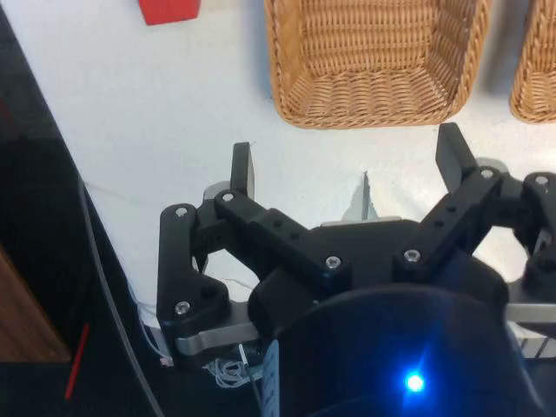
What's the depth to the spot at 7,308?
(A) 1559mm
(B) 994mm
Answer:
(B) 994mm
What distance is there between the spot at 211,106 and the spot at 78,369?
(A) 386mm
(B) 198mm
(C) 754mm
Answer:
(C) 754mm
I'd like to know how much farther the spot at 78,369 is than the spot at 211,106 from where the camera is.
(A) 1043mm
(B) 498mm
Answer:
(B) 498mm
